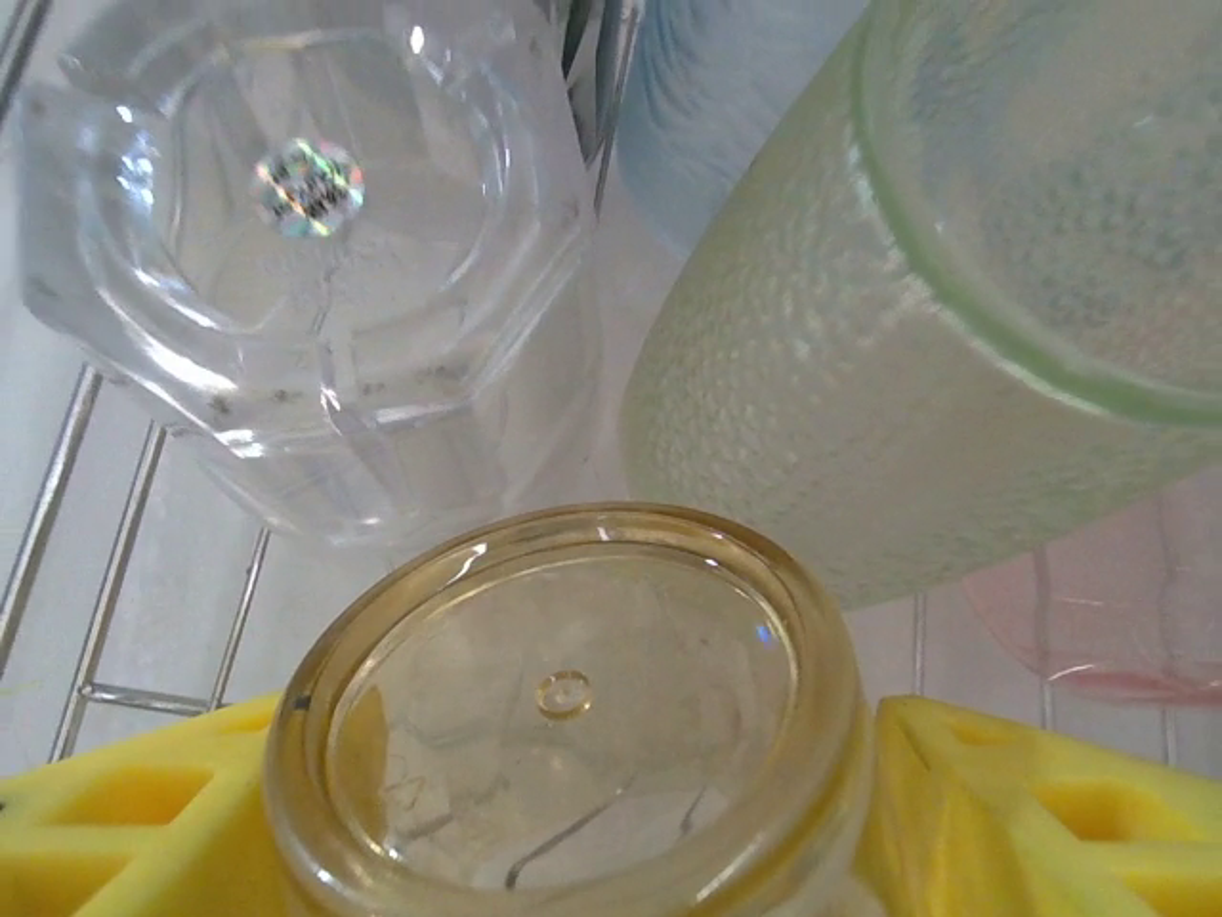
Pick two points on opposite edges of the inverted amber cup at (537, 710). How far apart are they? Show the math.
Physical span ≈ 5.9 cm
Edge pixels: (279, 710), (865, 710)
Span in the image = 865 - 279 = 586 px
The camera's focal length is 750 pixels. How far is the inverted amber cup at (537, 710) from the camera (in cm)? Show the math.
Distance = focal length × physical span / span in the image = 750 × 5.9 / 586 = 7.6 cm
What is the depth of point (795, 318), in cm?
8.1
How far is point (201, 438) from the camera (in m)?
0.083
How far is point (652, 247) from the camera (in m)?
0.214
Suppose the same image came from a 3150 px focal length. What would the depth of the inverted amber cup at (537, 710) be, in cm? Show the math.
Distance = focal length × physical span / span in the image = 3150 × 5.9 / 586 = 31.7 cm
